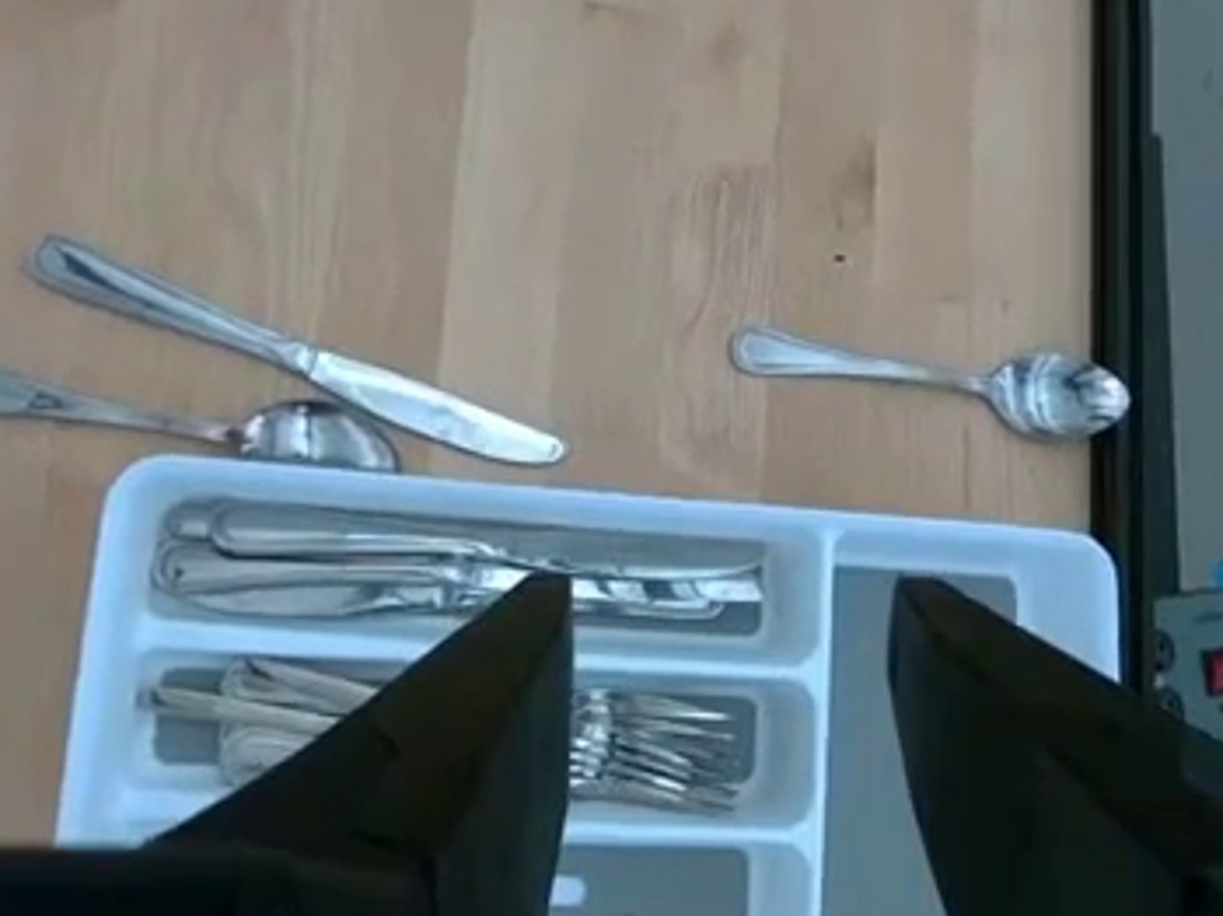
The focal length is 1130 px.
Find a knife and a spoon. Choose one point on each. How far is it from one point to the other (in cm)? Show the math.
Knife: at (71, 270), depth ≈ 43.1 cm
Spoon: at (1057, 396), depth ≈ 50.0 cm
Difference in the image plane ≈ 40.6 cm
Depth difference = 50.0 − 43.1 = 6.9 cm
Distance = √(difference in the image plane² + depth difference²) = √(40.6² + 6.9²) = 41.2 cm
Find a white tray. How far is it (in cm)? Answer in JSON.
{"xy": [690, 893], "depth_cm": 44.5}
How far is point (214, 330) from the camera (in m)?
0.439
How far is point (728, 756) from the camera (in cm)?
43.6
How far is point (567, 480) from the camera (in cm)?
46.4
